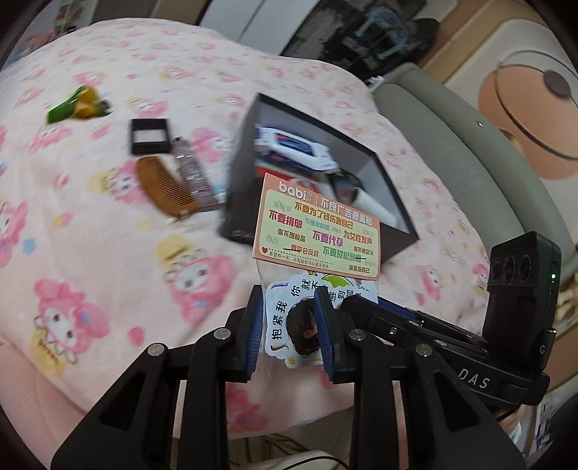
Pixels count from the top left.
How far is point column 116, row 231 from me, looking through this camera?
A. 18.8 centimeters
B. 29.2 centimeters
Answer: A
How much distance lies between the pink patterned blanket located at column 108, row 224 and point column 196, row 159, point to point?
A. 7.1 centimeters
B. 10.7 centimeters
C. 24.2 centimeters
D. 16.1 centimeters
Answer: D
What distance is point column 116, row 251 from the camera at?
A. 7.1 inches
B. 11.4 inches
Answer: A
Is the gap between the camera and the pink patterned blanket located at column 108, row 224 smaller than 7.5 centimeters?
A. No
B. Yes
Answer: A
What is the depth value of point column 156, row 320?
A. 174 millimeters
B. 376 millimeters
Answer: A
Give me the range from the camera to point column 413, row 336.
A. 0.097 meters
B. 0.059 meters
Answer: A
